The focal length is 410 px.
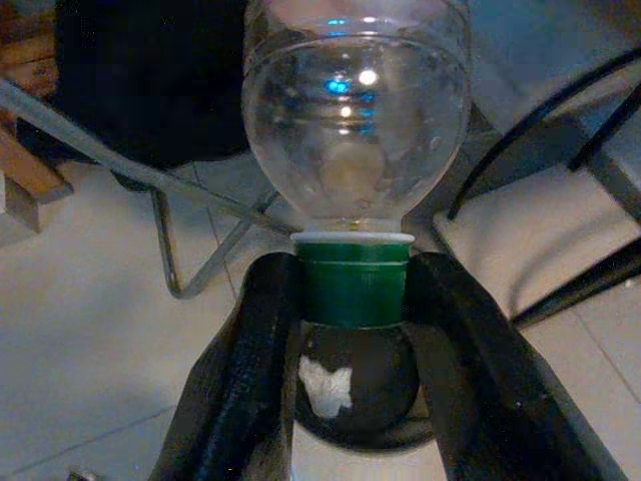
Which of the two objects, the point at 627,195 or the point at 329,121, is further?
the point at 627,195

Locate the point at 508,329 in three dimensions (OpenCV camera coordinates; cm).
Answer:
(3.2, 1.6, 6.8)

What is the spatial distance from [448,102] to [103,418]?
754 millimetres

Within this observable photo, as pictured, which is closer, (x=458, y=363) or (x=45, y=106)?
(x=458, y=363)

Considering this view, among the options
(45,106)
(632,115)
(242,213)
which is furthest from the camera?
(632,115)

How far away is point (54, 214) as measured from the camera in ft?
2.71

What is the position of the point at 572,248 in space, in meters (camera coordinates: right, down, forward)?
(0.420, 0.019, 0.664)

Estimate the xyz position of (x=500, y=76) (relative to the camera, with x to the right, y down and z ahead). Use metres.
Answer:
(0.233, -0.206, 0.516)

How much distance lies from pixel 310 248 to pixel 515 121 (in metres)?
0.53

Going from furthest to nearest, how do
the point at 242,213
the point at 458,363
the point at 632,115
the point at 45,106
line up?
the point at 632,115, the point at 242,213, the point at 45,106, the point at 458,363

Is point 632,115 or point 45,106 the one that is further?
point 632,115

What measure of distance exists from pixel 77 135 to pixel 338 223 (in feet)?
0.95

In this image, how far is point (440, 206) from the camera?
777 mm

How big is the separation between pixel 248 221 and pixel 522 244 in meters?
0.46

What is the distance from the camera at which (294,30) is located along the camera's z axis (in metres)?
0.09

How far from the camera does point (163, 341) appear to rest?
0.70m

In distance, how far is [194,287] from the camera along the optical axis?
2.230 feet

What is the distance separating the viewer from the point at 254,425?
0.184 feet

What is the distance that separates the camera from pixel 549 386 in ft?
0.20

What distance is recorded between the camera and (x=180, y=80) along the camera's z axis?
11.88 inches

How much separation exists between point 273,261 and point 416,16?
2.48 inches

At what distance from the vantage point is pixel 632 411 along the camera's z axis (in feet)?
2.06
